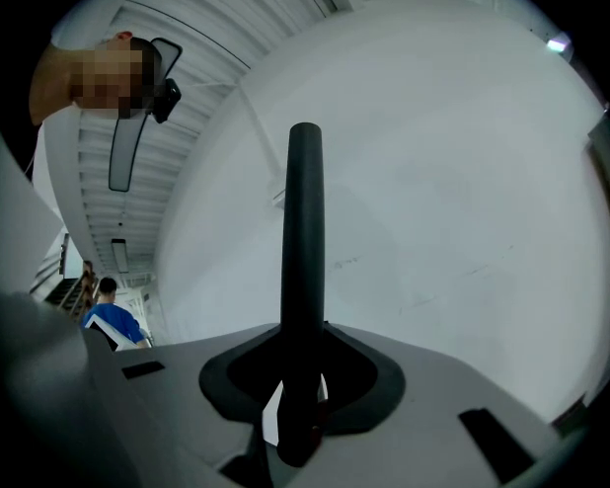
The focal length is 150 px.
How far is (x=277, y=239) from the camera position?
0.481 meters

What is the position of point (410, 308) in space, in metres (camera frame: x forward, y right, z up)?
(0.277, 0.234, -0.144)

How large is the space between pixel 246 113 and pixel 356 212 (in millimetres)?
866

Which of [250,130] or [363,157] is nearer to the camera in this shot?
[363,157]

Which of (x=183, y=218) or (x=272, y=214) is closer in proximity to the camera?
(x=272, y=214)

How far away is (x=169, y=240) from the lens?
136.7 cm

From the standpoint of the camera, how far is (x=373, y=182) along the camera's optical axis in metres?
0.332

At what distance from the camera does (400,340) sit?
279 mm

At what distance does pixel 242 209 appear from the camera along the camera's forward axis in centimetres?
59.1

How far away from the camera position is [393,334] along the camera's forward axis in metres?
0.290

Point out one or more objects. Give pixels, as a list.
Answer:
- vacuum wand [307, 227]

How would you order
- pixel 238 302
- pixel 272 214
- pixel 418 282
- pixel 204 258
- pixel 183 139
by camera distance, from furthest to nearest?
pixel 183 139 → pixel 204 258 → pixel 238 302 → pixel 272 214 → pixel 418 282

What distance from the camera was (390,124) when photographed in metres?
0.303

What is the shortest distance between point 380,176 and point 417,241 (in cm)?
17.5

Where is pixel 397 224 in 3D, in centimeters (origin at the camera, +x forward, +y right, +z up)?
(30.3, 20.7, 4.3)

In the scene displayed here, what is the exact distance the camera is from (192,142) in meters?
1.123

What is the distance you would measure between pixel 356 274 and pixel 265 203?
1.267ft

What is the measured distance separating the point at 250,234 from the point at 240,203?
6.16 inches
